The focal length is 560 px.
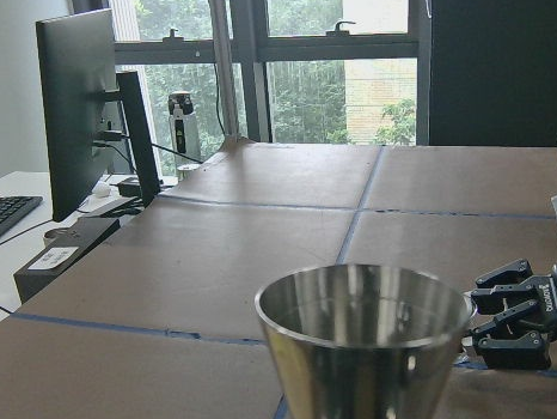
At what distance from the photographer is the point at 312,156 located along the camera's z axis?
1.303 meters

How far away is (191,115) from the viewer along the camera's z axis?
1.400 meters

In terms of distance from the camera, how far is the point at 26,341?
2.268 feet

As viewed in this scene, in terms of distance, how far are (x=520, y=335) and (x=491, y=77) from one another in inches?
47.85

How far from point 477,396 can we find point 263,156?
0.882 m

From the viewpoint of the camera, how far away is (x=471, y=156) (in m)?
1.218

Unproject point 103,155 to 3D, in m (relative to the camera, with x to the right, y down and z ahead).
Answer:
(-0.351, -0.110, 1.144)

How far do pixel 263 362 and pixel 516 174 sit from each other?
72.7 cm

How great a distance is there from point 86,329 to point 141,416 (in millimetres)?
188

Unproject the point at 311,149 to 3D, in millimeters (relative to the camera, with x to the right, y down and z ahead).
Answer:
(81, -148, 1357)

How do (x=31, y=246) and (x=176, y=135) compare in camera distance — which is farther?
(x=176, y=135)

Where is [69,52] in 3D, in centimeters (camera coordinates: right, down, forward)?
(-34.5, -26.1, 94.3)

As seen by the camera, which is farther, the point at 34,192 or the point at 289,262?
the point at 34,192

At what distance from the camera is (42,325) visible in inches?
28.52

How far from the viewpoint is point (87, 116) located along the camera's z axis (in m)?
1.046

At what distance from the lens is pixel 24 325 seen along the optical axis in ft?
2.378

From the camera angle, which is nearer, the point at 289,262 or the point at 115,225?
the point at 289,262

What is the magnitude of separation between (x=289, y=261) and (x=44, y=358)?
34.4cm

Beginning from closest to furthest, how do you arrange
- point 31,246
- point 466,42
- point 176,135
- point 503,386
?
1. point 503,386
2. point 31,246
3. point 176,135
4. point 466,42

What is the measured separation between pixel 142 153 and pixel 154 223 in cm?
23.4

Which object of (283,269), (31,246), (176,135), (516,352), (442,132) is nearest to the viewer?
(516,352)

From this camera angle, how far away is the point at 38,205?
1.393 m

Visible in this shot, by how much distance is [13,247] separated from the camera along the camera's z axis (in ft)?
3.865
